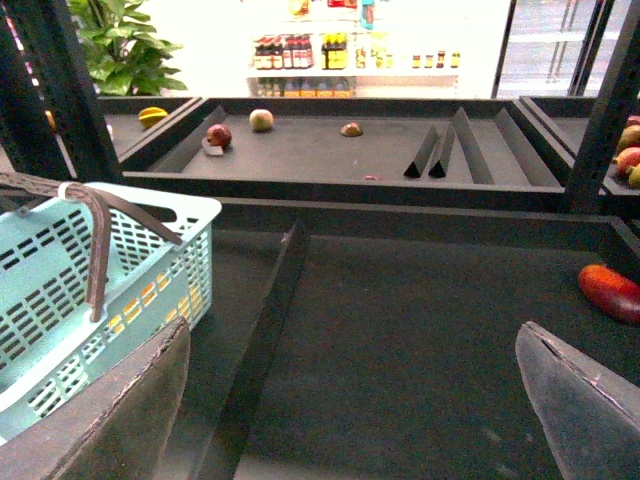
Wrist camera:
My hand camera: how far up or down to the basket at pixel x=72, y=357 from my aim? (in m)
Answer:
Down: 0.208 metres.
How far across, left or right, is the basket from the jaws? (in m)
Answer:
Left: 0.241 metres.
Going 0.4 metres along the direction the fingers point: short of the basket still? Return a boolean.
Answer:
False
